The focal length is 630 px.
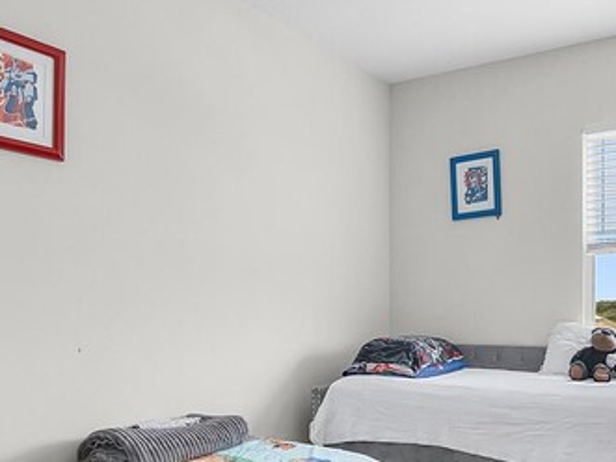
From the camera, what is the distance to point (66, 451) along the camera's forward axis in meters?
2.44

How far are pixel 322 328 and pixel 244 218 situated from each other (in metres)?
0.87

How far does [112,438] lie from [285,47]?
2.24 m

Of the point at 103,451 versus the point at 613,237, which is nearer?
the point at 103,451

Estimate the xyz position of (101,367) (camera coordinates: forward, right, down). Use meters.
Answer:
(2.58, -0.80, 0.54)

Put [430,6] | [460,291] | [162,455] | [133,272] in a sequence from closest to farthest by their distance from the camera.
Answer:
[162,455], [133,272], [430,6], [460,291]

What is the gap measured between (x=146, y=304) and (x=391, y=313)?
6.53 ft

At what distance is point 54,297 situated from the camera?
2.47m

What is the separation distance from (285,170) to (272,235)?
38cm

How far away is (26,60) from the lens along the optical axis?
2.47 m

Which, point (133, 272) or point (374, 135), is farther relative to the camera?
point (374, 135)

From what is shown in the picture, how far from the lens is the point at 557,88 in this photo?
12.1 ft

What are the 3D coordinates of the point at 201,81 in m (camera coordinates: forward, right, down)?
(3.11, -0.47, -0.68)

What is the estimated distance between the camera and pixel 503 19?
337 centimetres

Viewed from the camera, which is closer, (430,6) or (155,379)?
(155,379)

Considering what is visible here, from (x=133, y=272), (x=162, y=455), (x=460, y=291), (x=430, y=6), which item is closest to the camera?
(x=162, y=455)

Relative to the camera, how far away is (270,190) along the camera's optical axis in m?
3.43

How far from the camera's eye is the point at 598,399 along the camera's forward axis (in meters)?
2.44

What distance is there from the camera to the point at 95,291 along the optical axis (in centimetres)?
259

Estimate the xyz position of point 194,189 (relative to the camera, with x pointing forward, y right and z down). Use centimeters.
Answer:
(303, -50, -18)

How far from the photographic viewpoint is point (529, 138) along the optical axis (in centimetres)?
378

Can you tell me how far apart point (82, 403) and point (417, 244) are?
2404mm

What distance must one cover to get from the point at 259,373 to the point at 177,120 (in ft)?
4.25
